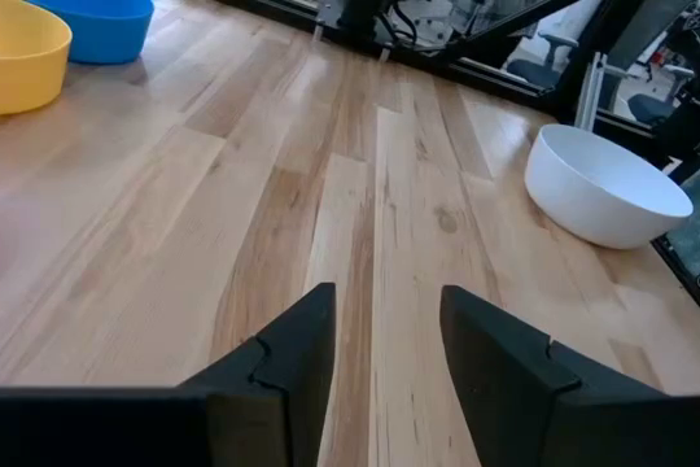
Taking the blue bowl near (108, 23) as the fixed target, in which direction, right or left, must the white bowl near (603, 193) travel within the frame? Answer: left
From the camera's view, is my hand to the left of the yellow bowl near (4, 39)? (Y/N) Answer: N.
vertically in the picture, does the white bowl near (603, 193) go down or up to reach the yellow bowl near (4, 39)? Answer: up
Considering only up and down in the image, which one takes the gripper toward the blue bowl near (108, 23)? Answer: up
